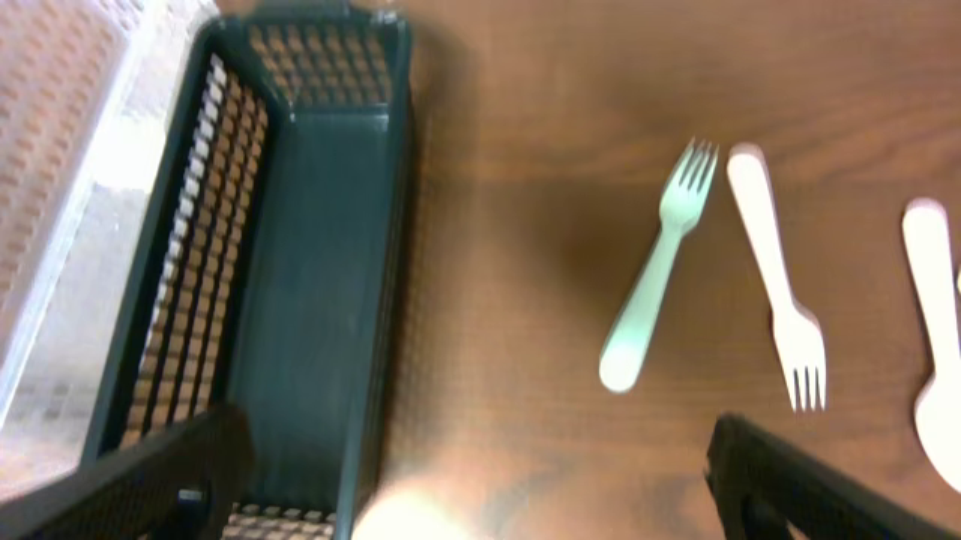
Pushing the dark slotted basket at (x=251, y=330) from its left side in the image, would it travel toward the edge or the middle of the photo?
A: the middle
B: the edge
A
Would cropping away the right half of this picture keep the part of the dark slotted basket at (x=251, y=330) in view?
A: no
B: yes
B
